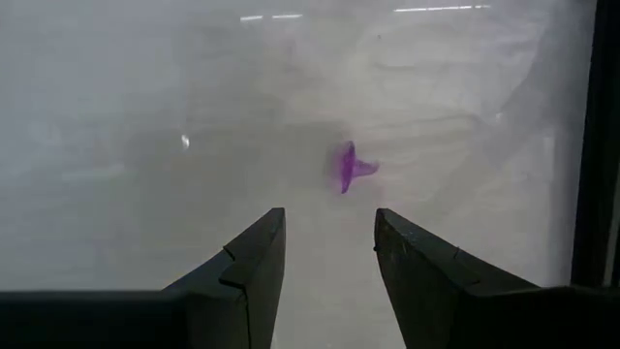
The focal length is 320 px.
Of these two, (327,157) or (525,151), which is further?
(525,151)

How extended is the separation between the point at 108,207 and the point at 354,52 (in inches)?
4.98

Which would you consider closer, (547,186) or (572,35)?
(572,35)

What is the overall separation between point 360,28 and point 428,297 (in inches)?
4.55

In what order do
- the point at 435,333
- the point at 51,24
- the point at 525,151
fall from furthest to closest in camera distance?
the point at 525,151, the point at 51,24, the point at 435,333

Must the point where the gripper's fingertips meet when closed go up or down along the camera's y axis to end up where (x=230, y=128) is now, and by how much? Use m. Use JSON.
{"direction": "up", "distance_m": 0.038}

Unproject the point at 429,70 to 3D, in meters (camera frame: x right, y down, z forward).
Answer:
(0.059, -0.050, 0.152)

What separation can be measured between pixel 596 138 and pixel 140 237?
0.813ft

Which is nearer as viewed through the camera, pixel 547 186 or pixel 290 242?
pixel 290 242

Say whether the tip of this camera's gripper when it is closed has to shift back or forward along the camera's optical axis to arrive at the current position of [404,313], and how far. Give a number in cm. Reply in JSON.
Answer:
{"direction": "back", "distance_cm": 2.4}

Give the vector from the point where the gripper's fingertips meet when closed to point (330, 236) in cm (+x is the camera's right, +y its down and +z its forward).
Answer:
(0.1, 1.3, 5.1)

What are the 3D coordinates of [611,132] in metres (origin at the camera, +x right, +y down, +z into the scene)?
(0.170, -0.023, 0.174)

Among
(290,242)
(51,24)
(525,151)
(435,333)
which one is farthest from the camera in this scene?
(525,151)

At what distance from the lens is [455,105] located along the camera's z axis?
16.0 centimetres

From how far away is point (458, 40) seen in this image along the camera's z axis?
152 millimetres

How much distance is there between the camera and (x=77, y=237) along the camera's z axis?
5.24 inches

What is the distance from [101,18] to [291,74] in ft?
0.245

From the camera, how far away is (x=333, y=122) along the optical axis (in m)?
0.147

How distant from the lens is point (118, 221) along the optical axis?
0.135m

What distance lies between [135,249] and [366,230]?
11.0 centimetres

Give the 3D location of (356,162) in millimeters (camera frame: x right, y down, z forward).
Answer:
(23, -6, 154)

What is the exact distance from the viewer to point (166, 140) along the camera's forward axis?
0.132 meters

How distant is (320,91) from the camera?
0.142 meters

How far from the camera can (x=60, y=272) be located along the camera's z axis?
0.135 m

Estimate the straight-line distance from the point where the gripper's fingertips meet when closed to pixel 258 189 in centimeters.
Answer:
5.1

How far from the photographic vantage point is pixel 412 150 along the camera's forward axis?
0.160 meters

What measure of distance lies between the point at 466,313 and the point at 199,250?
0.389 ft
